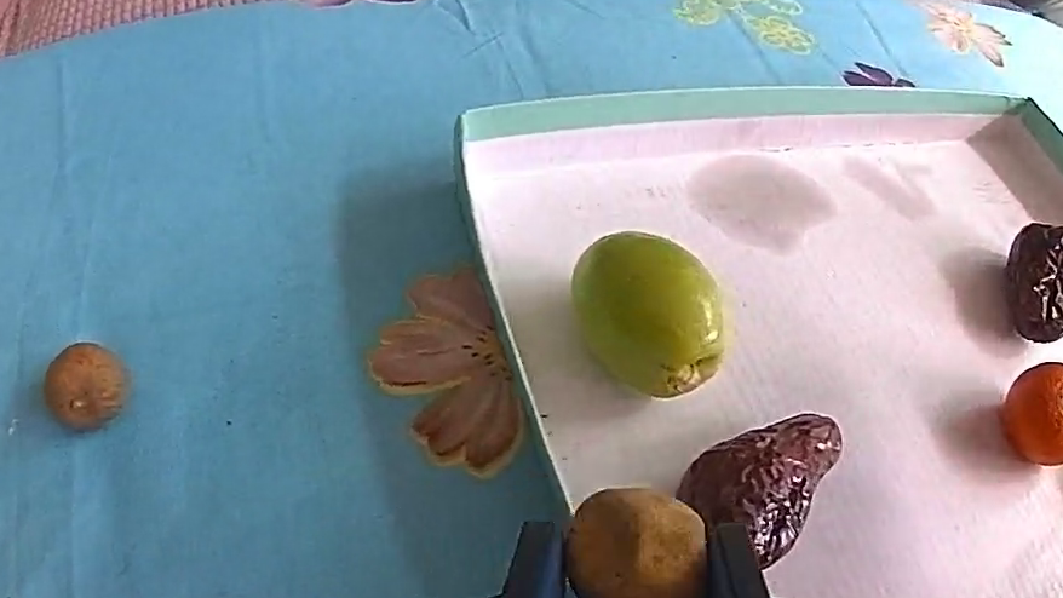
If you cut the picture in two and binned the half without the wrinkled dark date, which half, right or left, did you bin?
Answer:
left
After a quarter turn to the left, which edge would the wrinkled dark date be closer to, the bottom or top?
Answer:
top
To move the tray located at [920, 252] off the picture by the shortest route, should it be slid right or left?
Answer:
right
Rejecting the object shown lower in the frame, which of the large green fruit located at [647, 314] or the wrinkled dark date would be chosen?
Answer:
the large green fruit
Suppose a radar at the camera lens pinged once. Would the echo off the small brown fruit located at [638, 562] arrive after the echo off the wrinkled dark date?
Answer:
no
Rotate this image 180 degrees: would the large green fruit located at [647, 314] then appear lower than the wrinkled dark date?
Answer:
yes
